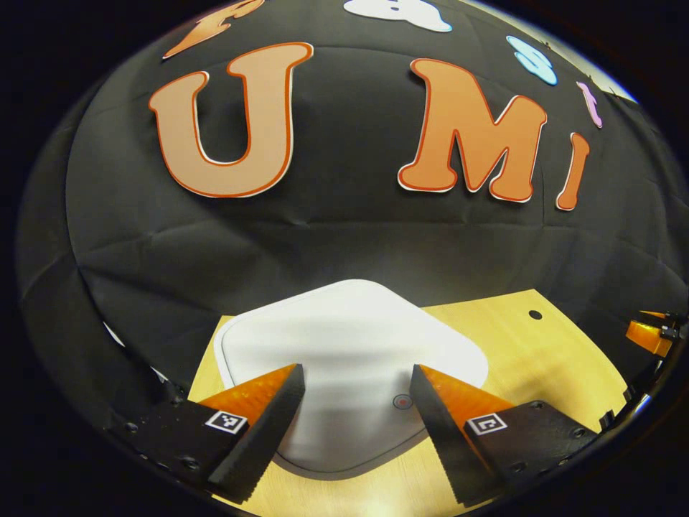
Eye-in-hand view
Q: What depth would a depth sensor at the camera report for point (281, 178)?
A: 360 mm.
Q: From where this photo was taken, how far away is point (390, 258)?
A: 508 mm.
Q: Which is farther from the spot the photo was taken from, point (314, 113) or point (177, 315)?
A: Point (177, 315).
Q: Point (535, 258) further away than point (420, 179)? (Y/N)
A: Y.
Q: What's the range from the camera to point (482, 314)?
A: 623 mm.
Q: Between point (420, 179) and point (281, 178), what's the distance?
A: 247 mm.
